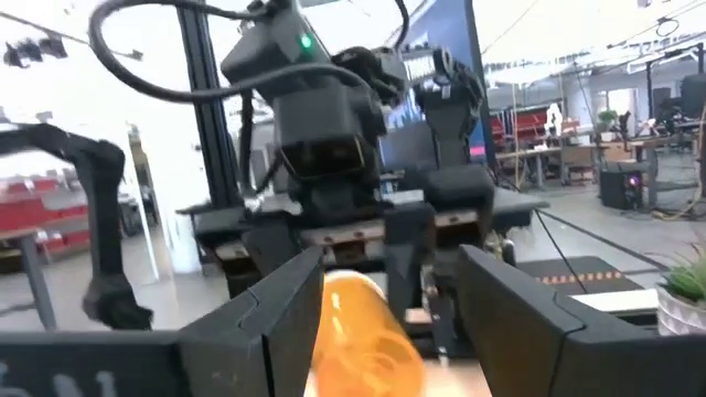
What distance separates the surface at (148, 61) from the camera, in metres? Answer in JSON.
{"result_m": 3.727}
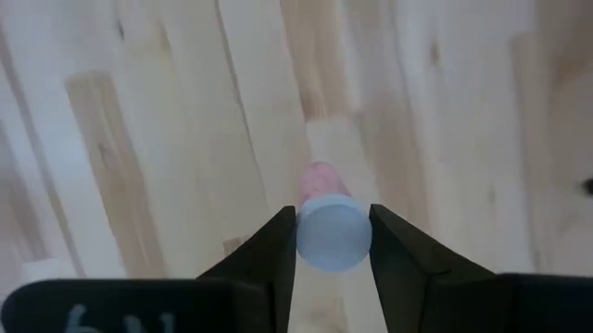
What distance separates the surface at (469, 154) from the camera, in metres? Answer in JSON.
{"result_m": 0.228}
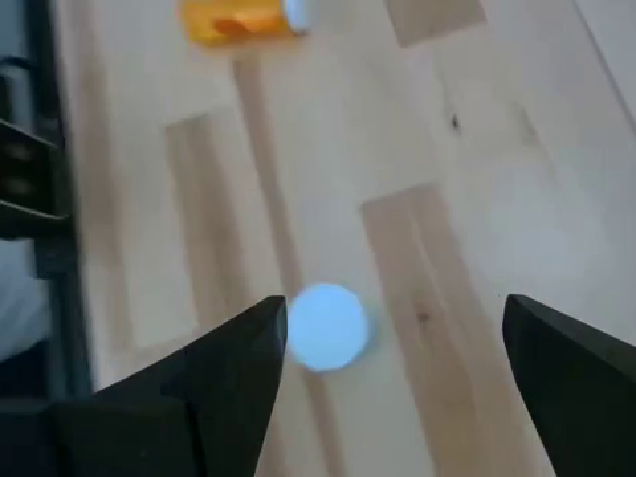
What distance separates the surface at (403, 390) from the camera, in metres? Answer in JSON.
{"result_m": 0.184}
